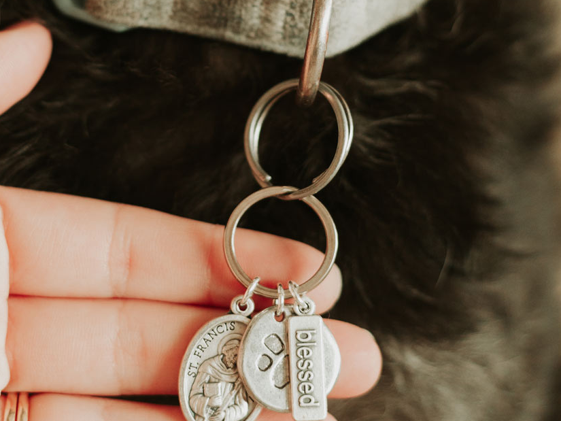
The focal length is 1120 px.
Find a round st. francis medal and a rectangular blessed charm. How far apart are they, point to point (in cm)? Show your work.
Round st. francis medal: at (215, 380), depth ≈ 20.0 cm
Rectangular blessed charm: at (307, 368), depth ≈ 19.5 cm
Offset in the image plane ≈ 1.6 cm
Depth offset = 20.0 − 19.5 = 0.5 cm
Total distance = √(offset in the image plane² + depth offset²) = √(1.6² + 0.5²) = 1.7 cm
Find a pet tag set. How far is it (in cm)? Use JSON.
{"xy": [285, 328], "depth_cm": 19.9}
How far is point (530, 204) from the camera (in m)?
0.23
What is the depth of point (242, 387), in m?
0.20
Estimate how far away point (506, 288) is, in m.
0.22
